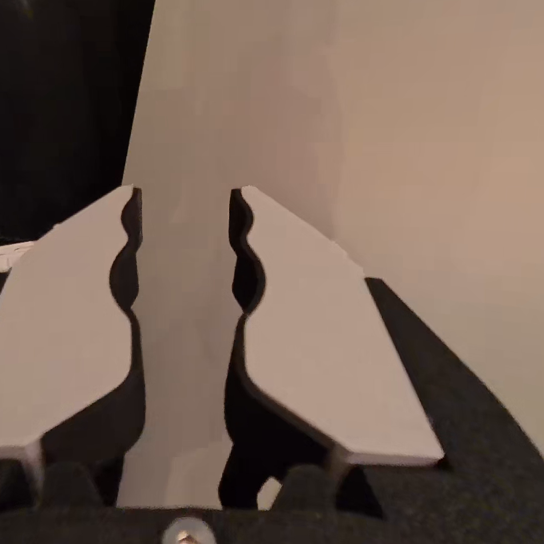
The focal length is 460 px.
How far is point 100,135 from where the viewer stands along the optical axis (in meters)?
0.22

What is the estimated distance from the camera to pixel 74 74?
0.728 feet

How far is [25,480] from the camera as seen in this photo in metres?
0.06

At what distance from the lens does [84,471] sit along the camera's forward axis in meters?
0.06

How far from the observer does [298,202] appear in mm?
221

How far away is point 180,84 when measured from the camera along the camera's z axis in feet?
0.69

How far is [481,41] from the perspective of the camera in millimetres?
250

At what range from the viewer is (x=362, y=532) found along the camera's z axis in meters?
0.06

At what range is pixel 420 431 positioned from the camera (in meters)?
0.07
